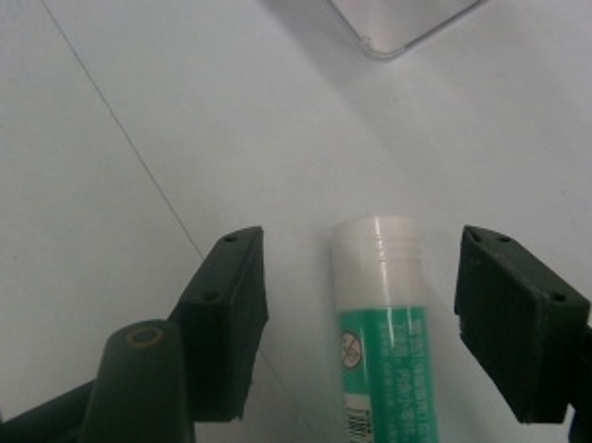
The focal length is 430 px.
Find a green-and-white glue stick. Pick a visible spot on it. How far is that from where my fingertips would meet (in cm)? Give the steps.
Where the fingertips would meet: at (357, 260), depth ≈ 11.2 cm
Green-and-white glue stick: at (378, 270), depth ≈ 11.7 cm
Forward = object depth − fingertip depth = 11.7 − 11.2 = 0.5 cm
Right of the fingertips ≈ 0.6 cm
Down from the fingertips ≈ 0.3 cm
Straight-line distance = √(forward² + right² + down²) = √(0.5² + 0.6² + 0.3²) = 0.8 cm
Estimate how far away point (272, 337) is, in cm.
14.0
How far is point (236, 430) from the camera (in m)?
0.13
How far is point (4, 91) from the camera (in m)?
0.17
